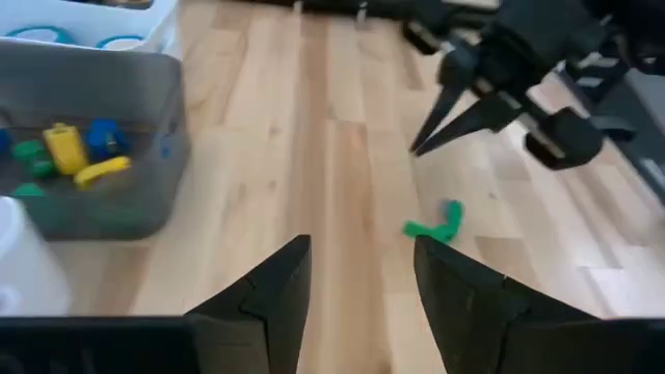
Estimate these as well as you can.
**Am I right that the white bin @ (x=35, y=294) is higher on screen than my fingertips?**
no

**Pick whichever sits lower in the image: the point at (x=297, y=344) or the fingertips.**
the point at (x=297, y=344)

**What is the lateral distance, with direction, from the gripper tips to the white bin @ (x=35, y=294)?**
left: 17.6 cm

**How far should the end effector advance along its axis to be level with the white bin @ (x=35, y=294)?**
5.7 cm

